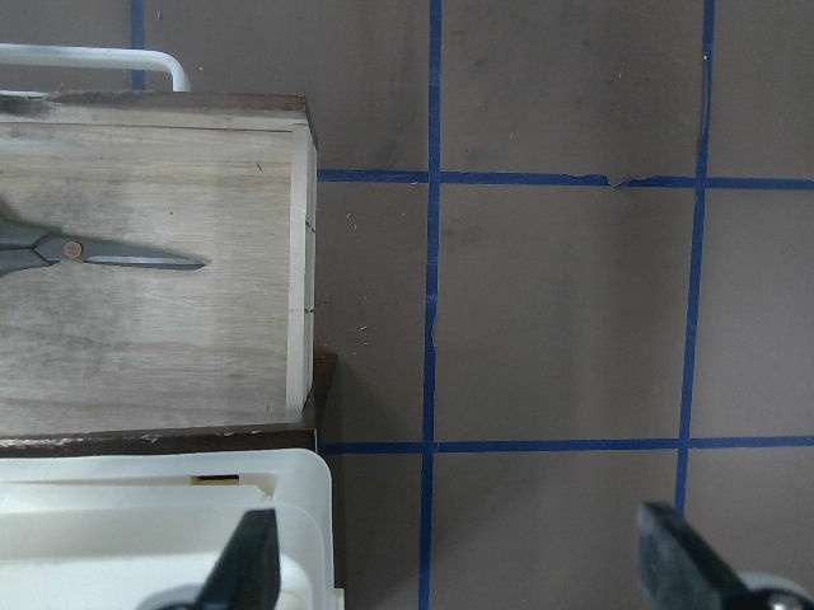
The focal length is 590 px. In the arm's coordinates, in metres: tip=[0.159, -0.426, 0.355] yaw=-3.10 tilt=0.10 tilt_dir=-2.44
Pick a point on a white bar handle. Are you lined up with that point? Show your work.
White bar handle: at (13, 54)
Going straight down, the gripper lands at: (394, 356)
Offset right in the image ≈ -0.227 m
Offset up in the image ≈ 0.207 m
Image right, in the arm's axes = (cos(yaw), sin(yaw)) = (cos(-3.10), sin(-3.10)) = (-0.999, -0.042)
Image up, in the arm's axes = (-sin(yaw), cos(yaw)) = (0.042, -0.999)
Move = offset right · image right + offset up · image up = -0.227 · (-0.999, -0.042) + 0.207 · (0.042, -0.999) = (0.235, -0.197) m
New position = tip + move = (0.159, -0.426) + (0.235, -0.197) = (0.394, -0.623) m
Distance to move = √(0.235² + (-0.197)²) = 0.307 m
Lined up (within 0.02 m)? 0.307 ≥ 0.02, so no
